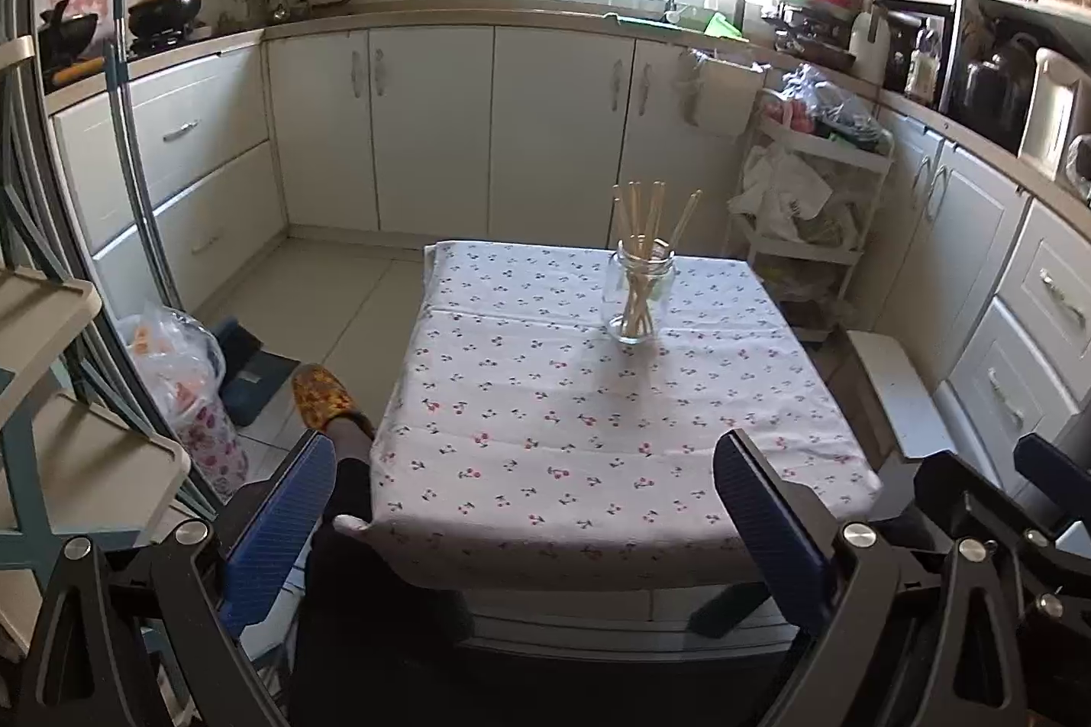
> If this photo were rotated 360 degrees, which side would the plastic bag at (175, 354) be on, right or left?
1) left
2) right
1
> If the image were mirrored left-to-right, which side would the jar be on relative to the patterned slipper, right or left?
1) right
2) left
2
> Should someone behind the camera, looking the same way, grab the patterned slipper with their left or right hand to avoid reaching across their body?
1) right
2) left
2
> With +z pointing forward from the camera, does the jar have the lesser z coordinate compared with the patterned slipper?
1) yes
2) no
1
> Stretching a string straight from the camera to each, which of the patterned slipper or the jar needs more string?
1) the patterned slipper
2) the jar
1
